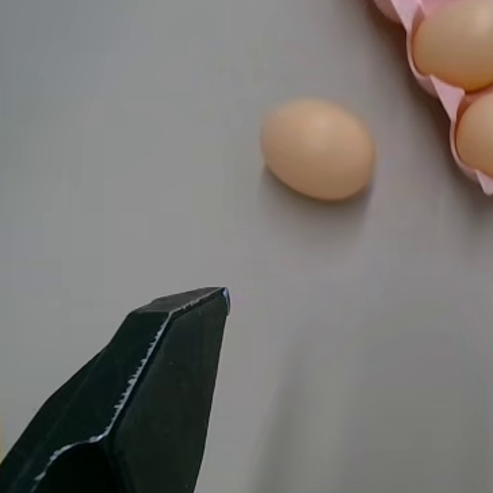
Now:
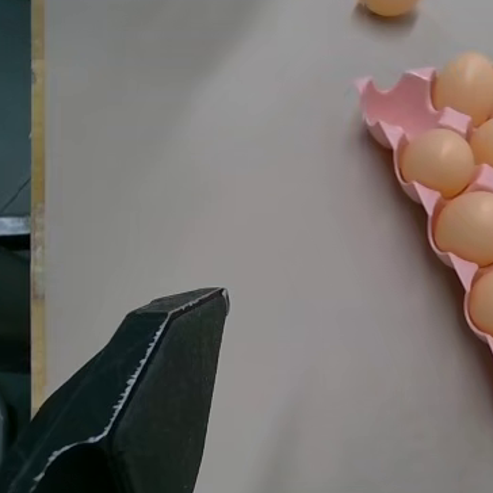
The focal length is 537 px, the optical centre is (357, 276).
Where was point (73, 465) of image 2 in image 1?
on the gripper
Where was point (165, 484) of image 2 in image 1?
on the gripper
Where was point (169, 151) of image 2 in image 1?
out of view
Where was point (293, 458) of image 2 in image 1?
[227, 215]
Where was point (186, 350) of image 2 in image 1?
on the gripper
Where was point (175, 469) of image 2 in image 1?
on the gripper
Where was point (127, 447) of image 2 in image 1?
on the gripper
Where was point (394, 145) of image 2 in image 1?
out of view
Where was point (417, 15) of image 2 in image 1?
out of view
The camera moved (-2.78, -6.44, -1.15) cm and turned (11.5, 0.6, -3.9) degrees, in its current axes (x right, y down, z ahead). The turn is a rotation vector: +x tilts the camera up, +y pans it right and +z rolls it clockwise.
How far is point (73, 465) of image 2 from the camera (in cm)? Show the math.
Match in image 1: it moves with the camera, so can't triangulate
Depth by eye: about 5.5 cm
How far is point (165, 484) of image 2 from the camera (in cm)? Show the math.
Match in image 1: it moves with the camera, so can't triangulate
Depth by eye: about 6.9 cm
